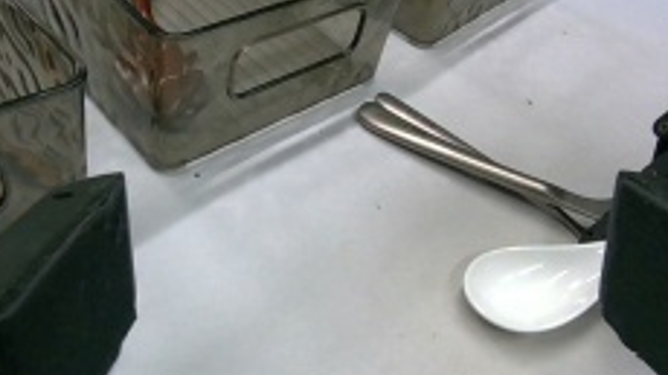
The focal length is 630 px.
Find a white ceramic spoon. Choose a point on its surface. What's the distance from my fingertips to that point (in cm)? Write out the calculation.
Where the fingertips would meet: pixel (372, 205), depth ≈ 11.4 cm
White ceramic spoon: pixel (530, 283), depth ≈ 27.5 cm
Ahead = object depth − fingertip depth = 27.5 − 11.4 = 16.1 cm
Right of the fingertips ≈ 8.3 cm
Down from the fingertips ≈ 4.5 cm
Straight-line distance = √(ahead² + right² + down²) = √(16.1² + 8.3² + 4.5²) = 18.7 cm
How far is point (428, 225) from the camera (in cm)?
30.1
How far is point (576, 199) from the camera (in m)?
0.312
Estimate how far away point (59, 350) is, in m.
0.074
